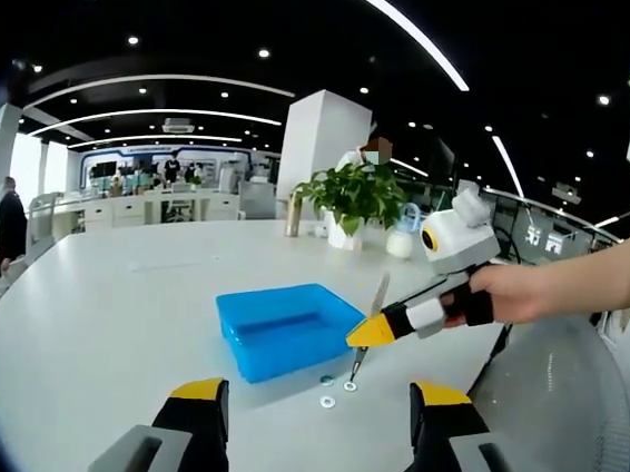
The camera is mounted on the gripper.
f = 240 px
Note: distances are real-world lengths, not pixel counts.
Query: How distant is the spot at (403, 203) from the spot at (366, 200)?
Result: Straight line: 15.0 cm.
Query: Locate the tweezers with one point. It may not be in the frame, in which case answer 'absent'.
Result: (361, 356)
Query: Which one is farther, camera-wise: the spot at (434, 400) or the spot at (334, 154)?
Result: The spot at (334, 154) is the farther one.
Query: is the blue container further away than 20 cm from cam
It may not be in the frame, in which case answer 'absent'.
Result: Yes
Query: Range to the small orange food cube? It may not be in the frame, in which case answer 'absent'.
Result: absent
